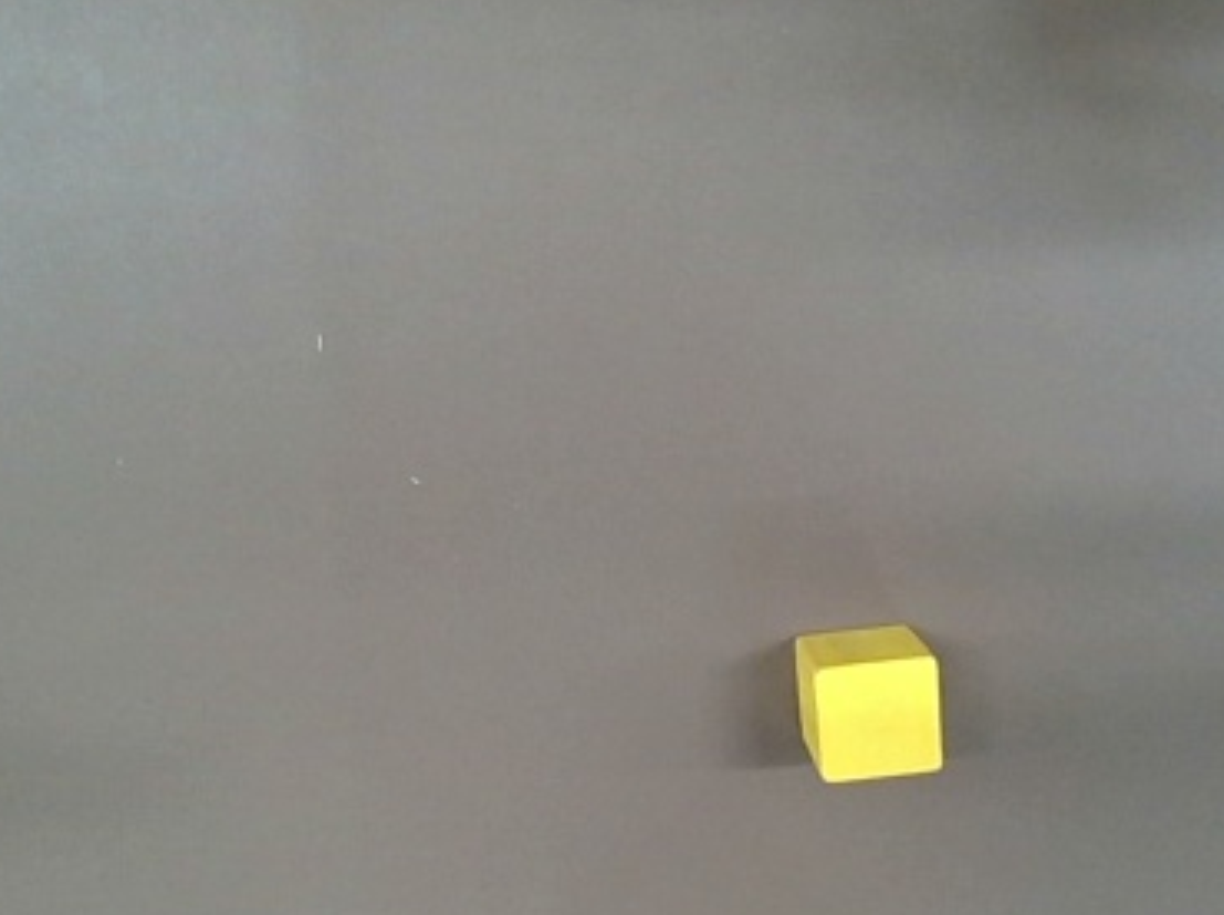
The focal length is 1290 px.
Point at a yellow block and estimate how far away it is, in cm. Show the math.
Position in the image: (870, 681)
Opposite edges: (865, 632), (877, 777)
Apparent size = √((877 - 865)² + (777 - 632)²) = 145 px
Real size ≈ 6.0 cm
Distance from the camera = focal length · real size / apparent size = 1290 · 6.0 / 145 = 53.4 cm
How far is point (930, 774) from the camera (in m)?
0.568
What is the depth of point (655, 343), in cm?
51.8
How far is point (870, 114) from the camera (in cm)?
49.5
